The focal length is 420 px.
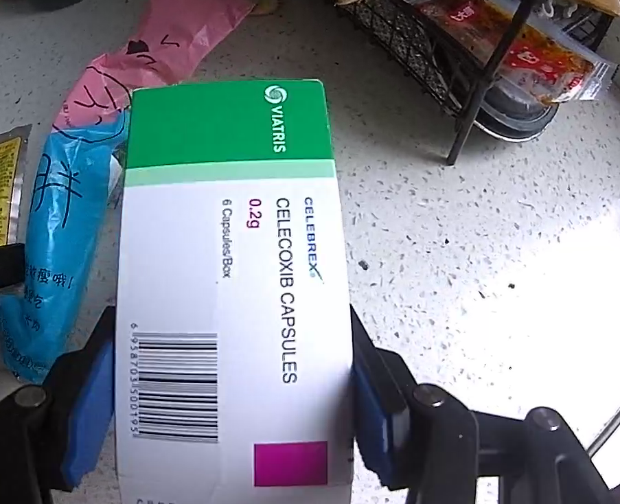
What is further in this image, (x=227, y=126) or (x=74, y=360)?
(x=227, y=126)

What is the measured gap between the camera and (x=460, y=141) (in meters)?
0.173

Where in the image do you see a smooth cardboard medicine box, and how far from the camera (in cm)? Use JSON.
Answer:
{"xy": [233, 287], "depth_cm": 9.9}

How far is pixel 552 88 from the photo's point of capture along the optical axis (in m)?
0.128

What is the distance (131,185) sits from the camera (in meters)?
0.103

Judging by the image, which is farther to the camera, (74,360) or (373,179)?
(373,179)

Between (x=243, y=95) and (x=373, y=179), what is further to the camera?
(x=373, y=179)

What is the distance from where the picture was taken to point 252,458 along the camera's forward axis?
0.089 m

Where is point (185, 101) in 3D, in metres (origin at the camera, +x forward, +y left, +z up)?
(0.109, 0.034, 0.043)

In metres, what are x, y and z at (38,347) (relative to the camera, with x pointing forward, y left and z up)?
(0.147, 0.111, -0.044)

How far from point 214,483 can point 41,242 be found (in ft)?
0.395

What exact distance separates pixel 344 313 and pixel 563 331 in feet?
0.436

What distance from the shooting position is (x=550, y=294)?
17.4 cm

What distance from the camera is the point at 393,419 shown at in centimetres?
7.8

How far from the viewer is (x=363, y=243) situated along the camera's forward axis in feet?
0.592

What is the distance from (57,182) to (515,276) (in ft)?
0.672

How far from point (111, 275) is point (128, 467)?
0.109 meters

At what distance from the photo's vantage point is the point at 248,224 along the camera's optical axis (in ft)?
0.338
